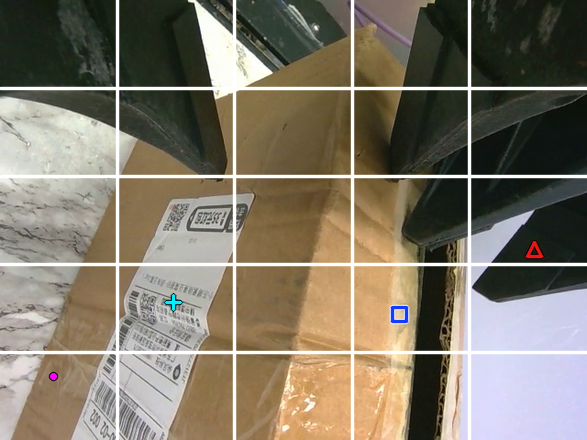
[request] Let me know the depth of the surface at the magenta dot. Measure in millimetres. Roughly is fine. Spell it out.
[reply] Two hundred one millimetres.
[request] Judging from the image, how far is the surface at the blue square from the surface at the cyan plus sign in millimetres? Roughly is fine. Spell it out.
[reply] Ninety-one millimetres.
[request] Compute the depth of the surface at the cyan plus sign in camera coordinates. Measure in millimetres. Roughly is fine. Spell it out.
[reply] One hundred forty-eight millimetres.
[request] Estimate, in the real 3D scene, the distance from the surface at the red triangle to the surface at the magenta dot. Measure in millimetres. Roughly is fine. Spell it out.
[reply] Two hundred seventy-six millimetres.
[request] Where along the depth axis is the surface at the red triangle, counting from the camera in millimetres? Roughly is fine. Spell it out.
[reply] One hundred ninety-two millimetres.
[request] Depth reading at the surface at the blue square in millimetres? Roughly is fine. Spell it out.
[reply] One hundred forty millimetres.
